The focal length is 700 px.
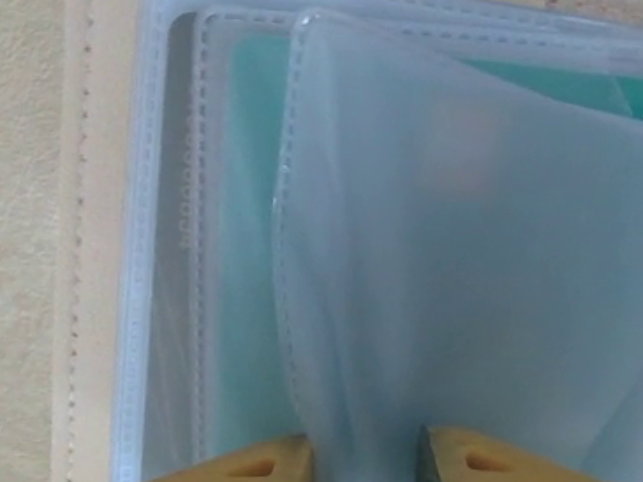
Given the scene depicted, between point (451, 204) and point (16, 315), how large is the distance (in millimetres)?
74

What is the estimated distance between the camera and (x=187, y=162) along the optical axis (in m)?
0.09

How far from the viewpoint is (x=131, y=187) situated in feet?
0.34

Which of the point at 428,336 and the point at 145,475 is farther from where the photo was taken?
the point at 145,475

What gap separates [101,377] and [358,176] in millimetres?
59

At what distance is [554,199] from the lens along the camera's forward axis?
3.23 inches

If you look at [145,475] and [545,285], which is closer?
[545,285]

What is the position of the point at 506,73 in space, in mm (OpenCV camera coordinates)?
(22, -20, 80)

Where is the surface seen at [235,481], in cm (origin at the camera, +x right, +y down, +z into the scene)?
(-0.9, 2.6, 7.7)

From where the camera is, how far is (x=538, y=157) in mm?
81

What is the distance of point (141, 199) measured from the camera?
101 mm

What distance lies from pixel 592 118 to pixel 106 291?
0.08 m

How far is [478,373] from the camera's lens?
0.09 m

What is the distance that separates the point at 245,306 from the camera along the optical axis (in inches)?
3.72

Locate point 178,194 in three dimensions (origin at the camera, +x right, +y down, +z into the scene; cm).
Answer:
(-1.9, -0.6, 9.5)

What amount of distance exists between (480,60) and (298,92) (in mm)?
22

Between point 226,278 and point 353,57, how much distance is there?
0.03 metres

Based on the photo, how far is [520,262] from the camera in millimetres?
85

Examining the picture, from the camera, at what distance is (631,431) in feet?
0.30
